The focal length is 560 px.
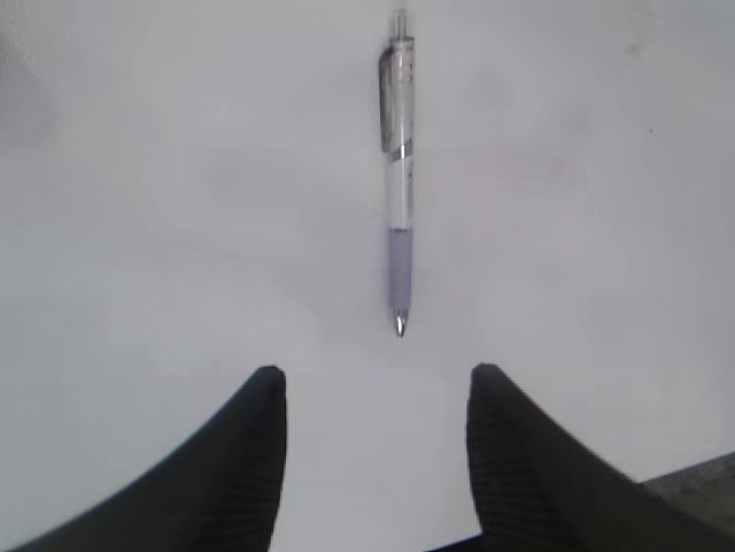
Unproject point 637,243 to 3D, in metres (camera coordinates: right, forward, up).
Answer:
(0.138, 0.292, 0.007)

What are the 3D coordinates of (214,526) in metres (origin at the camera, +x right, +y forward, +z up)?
(-0.019, 0.071, -0.034)

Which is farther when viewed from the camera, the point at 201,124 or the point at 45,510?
the point at 45,510

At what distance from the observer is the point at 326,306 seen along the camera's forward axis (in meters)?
0.280

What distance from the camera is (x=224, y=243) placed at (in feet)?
0.876

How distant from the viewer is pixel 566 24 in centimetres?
26.2

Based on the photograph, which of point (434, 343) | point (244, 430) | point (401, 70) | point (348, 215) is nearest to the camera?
point (244, 430)

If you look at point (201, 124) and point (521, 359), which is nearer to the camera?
point (201, 124)

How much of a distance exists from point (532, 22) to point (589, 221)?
0.327 ft

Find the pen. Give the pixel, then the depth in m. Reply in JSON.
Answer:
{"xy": [399, 185], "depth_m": 0.262}

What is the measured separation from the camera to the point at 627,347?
30.6 cm

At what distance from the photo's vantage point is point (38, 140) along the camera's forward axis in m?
0.248

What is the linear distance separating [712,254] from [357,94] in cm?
20.3

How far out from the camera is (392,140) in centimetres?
25.8

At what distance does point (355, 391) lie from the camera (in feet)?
0.961

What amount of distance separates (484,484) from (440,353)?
0.616 ft

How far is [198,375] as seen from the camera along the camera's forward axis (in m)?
0.281
